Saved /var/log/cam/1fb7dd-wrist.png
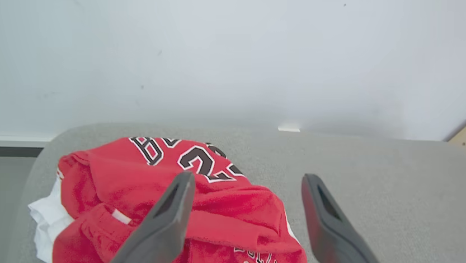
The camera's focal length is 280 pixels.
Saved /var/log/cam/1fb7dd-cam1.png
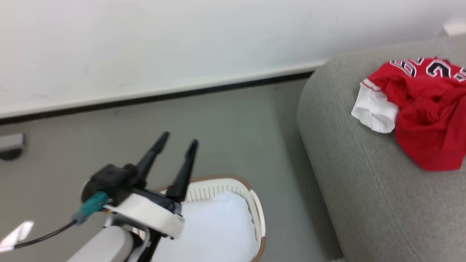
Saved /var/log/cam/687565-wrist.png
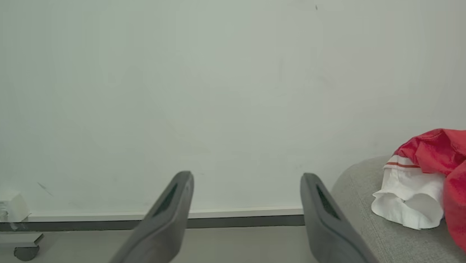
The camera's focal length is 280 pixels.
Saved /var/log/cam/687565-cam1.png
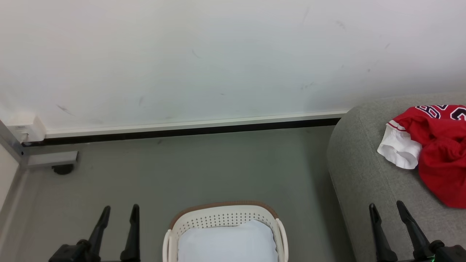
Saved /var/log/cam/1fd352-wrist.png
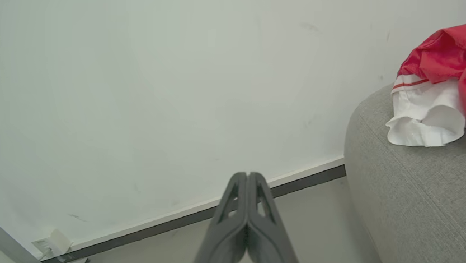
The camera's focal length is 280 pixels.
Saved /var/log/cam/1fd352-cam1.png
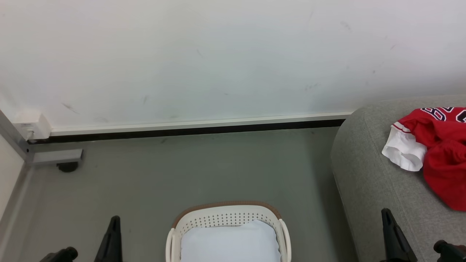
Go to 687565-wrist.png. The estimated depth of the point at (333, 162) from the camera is 72.2 centimetres.
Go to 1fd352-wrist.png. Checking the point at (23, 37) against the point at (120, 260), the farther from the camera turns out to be the point at (120, 260).
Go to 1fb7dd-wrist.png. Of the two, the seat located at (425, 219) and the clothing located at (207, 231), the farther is the seat.
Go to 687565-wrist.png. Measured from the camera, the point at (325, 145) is 71.1 centimetres away.
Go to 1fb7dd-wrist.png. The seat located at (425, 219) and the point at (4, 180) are 87.2 centimetres apart.
